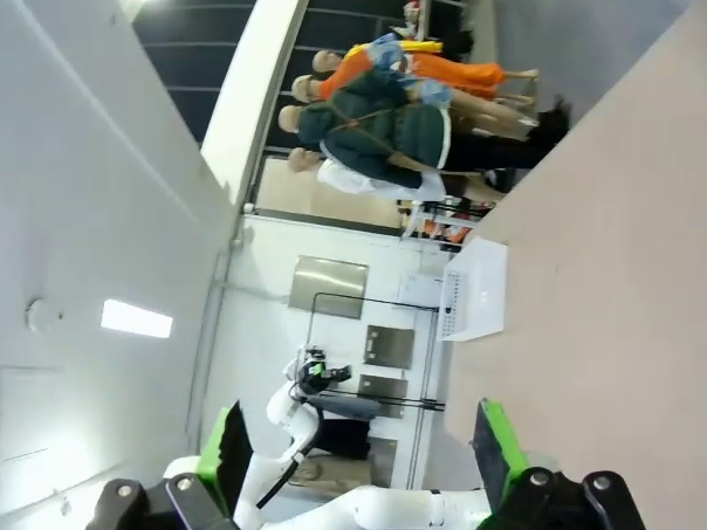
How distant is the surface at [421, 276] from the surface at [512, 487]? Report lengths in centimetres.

Somewhere around 422.3 cm.

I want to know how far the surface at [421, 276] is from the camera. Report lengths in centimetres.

Looks like 426.3 cm.

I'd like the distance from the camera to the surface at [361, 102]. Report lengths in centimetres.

Close to 209.4 cm.

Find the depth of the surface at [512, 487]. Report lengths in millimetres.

Around 91 mm.

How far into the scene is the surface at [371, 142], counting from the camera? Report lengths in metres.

It's roughly 2.055 m from the lens.

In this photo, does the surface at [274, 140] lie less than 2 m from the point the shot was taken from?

no

